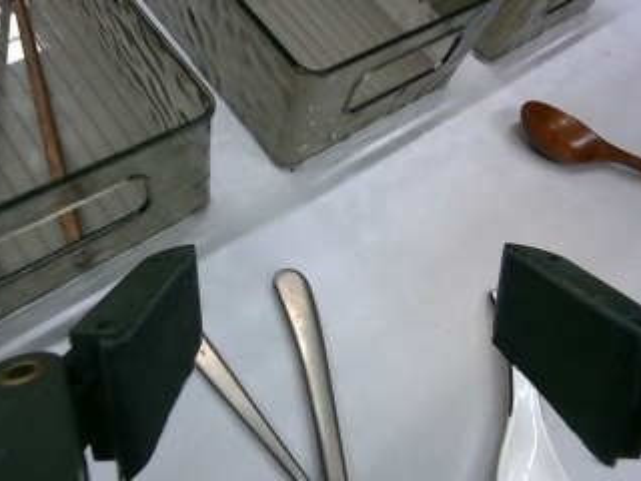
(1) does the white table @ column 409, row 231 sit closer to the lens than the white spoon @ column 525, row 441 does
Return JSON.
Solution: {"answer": false}
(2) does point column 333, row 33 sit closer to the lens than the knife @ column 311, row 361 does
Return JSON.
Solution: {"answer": false}
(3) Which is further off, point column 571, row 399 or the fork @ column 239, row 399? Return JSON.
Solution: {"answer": "fork @ column 239, row 399"}
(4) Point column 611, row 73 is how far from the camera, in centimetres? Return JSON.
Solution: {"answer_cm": 35.5}
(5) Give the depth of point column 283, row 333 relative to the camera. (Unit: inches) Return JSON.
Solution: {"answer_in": 8.4}
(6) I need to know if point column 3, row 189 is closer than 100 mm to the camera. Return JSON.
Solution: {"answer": false}
